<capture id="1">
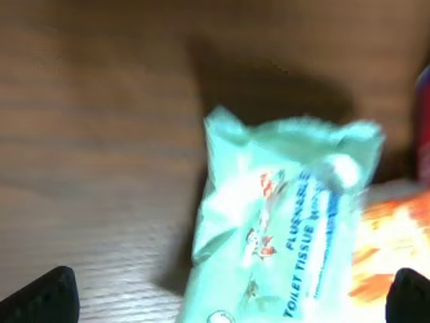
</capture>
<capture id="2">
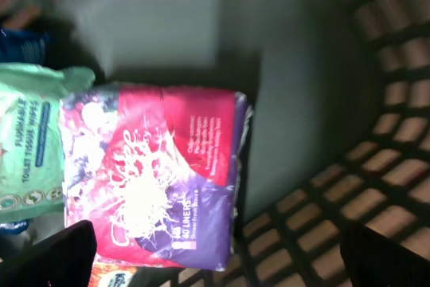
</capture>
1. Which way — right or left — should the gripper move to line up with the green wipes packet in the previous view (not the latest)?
Right.
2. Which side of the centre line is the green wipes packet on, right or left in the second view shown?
Left.
